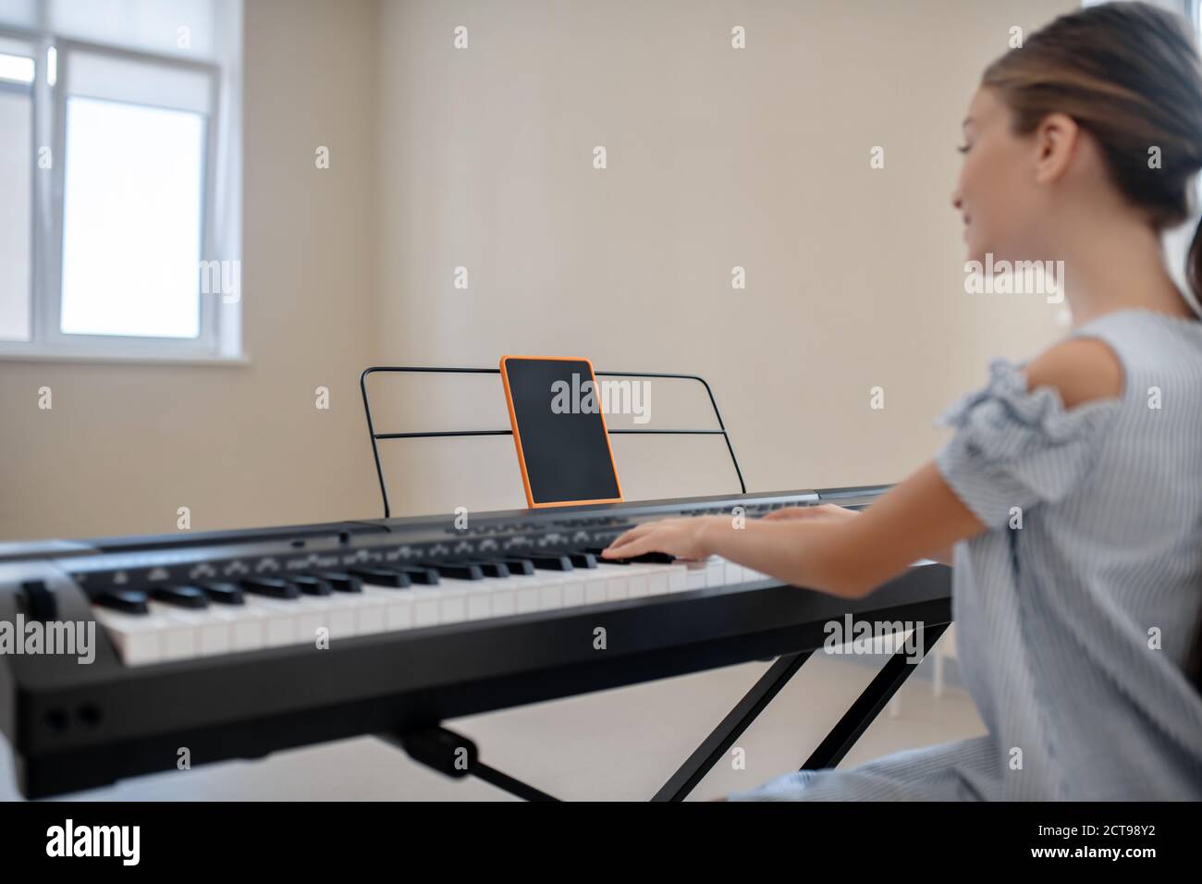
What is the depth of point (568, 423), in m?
1.594
